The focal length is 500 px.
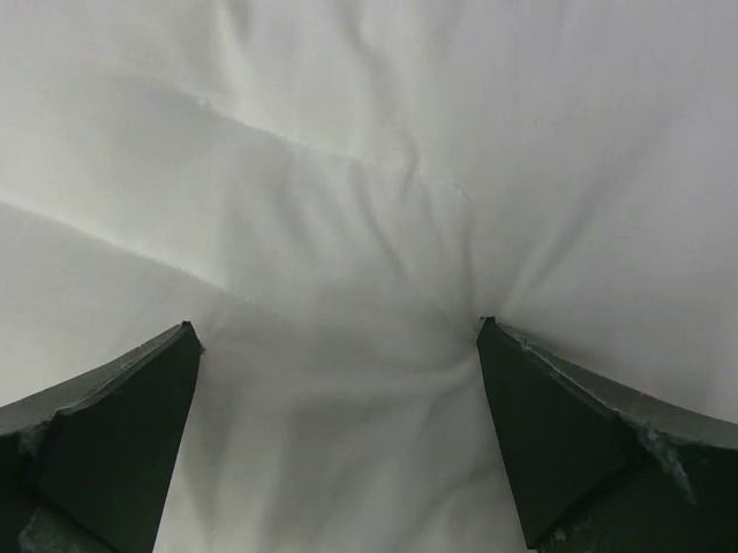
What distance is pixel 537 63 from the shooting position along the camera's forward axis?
13.7 cm

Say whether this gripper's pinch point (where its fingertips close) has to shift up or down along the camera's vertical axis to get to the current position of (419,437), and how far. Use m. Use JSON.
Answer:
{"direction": "down", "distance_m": 0.026}

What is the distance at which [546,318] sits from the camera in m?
0.132

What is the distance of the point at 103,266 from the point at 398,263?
9.6 cm

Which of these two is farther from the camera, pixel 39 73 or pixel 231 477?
pixel 39 73

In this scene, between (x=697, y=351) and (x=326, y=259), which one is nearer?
(x=697, y=351)

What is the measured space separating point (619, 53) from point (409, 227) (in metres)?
0.071

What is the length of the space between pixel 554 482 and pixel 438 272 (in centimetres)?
5.9

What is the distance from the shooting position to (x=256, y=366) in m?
0.145

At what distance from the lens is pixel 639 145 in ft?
0.421

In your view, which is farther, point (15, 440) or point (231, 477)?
point (231, 477)

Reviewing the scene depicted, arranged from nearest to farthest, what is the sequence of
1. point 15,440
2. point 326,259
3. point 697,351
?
point 15,440 < point 697,351 < point 326,259

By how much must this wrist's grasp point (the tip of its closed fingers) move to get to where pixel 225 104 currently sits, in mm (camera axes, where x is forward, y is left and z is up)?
(8, 37, 72)

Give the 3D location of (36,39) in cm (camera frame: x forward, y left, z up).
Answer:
(17.1, 11.9, 8.5)

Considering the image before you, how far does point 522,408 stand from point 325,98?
0.102 metres

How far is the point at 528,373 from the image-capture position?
112mm

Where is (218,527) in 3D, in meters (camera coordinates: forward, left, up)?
(0.142, 0.044, -0.073)

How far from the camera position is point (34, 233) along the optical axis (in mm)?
164

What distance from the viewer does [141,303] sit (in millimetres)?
155

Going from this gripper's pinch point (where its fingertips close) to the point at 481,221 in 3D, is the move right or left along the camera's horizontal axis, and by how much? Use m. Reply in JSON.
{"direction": "right", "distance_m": 0.040}

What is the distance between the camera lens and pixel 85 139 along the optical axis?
0.533ft

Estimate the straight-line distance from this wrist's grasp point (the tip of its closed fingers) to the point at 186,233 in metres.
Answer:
0.058

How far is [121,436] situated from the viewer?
0.310 feet

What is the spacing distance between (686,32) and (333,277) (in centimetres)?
11.1

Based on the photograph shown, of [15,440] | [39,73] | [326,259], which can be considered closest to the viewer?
[15,440]

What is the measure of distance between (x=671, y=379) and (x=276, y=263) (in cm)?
10.6

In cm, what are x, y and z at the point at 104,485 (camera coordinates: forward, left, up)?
(8.8, 4.8, -3.8)
